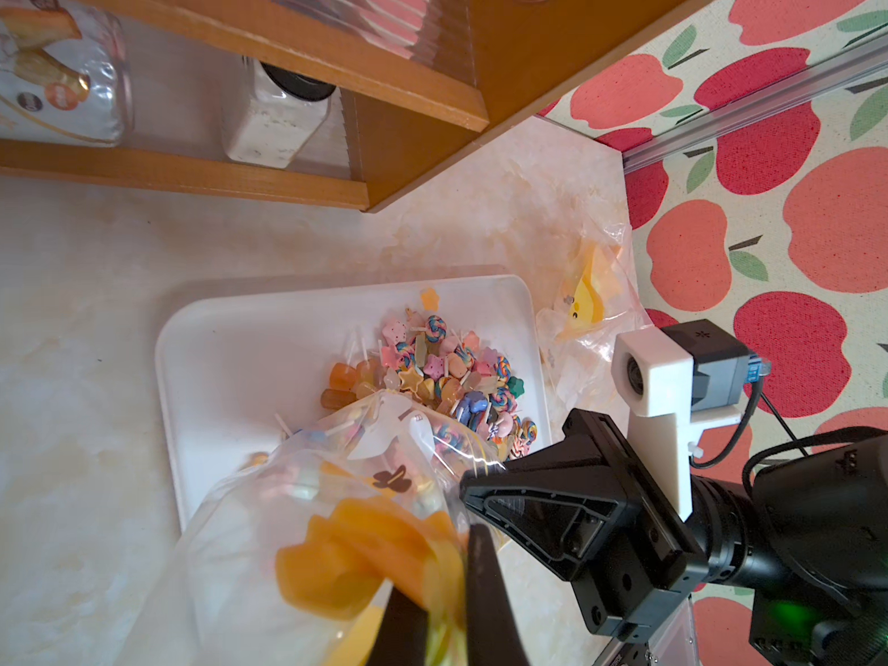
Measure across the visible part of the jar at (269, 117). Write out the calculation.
Actual size ≈ 5.8 cm
Edge pixels: (222, 102), (313, 132)
Size in pixels = √((313 − 222)² + (132 − 102)²) = 96 px
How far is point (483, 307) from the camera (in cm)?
42.5
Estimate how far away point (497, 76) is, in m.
0.207
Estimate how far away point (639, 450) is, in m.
0.215
